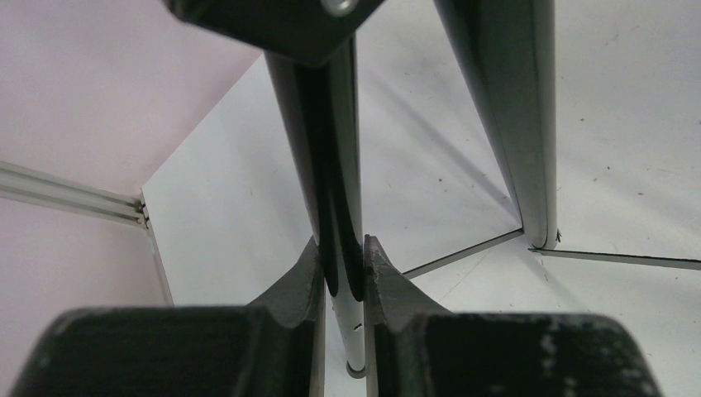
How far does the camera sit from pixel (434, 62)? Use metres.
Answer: 0.352 metres
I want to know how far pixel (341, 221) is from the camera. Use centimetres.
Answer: 9.1 centimetres
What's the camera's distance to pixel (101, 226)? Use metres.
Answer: 0.516 metres
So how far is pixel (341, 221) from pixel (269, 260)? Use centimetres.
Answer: 31.0 centimetres
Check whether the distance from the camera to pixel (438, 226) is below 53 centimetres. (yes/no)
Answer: yes
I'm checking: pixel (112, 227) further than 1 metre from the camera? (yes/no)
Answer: no
